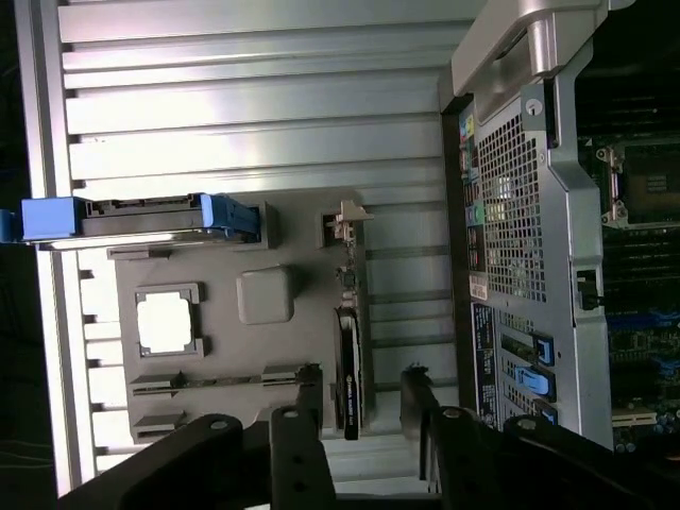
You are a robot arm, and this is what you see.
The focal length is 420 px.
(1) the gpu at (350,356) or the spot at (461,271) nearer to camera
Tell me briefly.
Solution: The gpu at (350,356) is nearer.
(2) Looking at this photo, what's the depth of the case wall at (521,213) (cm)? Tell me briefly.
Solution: It's about 25.3 centimetres away.
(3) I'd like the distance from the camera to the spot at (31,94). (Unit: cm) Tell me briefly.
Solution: 36.4 centimetres, roughly.
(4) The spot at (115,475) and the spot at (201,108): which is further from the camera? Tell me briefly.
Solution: The spot at (201,108), I'd say.
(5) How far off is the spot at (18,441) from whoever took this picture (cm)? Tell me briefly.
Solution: It's 121.3 centimetres away.
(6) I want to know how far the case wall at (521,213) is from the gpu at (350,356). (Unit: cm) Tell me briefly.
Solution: Around 14.5 centimetres.
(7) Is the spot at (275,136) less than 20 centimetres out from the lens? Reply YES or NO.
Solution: NO.
